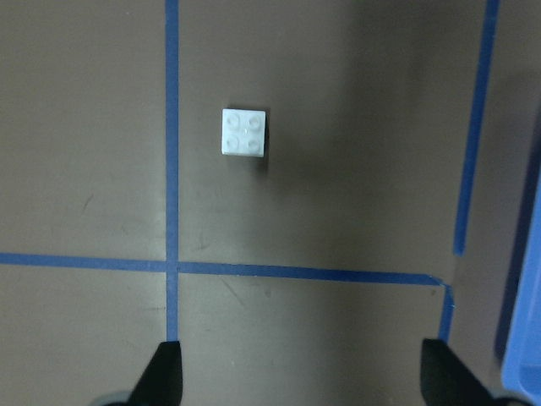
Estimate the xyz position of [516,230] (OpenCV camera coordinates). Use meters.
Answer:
(0.200, 0.023, 0.321)

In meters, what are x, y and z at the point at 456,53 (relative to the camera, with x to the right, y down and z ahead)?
(0.137, -0.111, 0.292)

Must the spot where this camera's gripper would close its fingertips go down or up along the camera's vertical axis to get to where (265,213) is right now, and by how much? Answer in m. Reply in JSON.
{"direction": "up", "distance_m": 0.049}

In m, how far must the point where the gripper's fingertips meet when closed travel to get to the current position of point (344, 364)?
0.215

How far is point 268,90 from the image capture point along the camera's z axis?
0.299 m

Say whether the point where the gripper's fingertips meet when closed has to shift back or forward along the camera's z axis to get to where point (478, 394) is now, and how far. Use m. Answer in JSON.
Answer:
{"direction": "back", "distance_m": 0.050}

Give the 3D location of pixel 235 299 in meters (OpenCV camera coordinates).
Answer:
(-0.033, 0.084, 0.338)

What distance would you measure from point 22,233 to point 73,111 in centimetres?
11.4

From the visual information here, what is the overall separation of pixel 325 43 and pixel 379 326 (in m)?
0.239

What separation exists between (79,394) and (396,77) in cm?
39.0

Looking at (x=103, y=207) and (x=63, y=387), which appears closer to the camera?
(x=103, y=207)

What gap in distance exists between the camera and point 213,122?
0.304 metres

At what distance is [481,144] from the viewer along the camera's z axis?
30.7 cm

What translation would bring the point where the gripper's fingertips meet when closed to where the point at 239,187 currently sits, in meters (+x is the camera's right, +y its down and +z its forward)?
(-0.040, -0.071, 0.155)

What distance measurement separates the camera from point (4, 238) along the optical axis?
32.6 cm

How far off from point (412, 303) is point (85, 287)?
28.1cm

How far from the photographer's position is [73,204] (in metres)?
0.320

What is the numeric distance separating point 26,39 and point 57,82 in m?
0.037

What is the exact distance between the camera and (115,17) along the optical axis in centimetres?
28.8

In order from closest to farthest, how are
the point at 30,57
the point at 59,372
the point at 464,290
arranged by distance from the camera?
1. the point at 30,57
2. the point at 464,290
3. the point at 59,372

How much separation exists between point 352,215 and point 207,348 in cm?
17.4

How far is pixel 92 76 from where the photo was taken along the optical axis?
29.7 cm

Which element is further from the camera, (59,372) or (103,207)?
(59,372)

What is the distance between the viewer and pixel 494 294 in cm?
33.3

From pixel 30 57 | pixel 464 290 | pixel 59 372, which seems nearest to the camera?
pixel 30 57

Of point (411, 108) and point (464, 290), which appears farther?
point (464, 290)

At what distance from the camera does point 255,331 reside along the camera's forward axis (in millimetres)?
344
